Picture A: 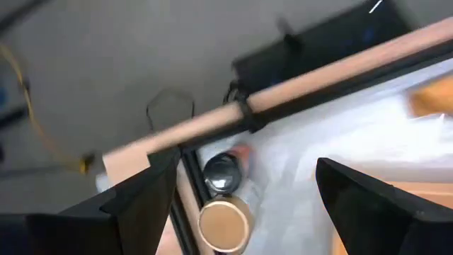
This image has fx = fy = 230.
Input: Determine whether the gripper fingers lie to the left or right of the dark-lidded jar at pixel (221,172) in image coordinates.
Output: Right
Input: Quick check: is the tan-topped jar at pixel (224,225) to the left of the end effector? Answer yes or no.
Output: Yes
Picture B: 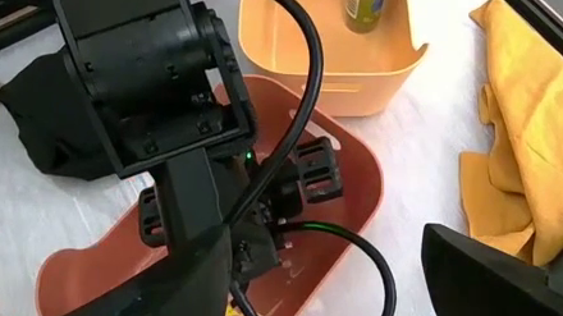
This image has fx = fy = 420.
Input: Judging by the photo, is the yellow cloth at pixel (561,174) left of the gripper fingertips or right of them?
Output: Right
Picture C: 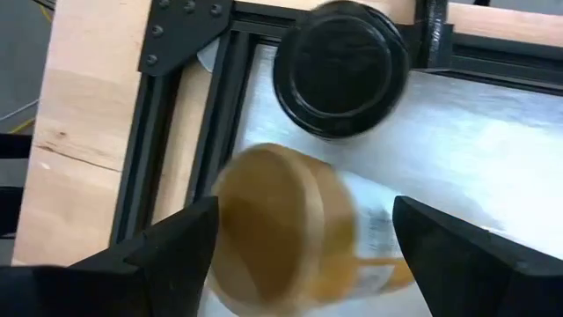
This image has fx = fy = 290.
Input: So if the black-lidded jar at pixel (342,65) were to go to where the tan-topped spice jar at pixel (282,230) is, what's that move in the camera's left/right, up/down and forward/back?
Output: Left: 20mm, down: 54mm, forward: 5mm
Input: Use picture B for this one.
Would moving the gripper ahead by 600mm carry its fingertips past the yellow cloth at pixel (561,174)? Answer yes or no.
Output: Yes
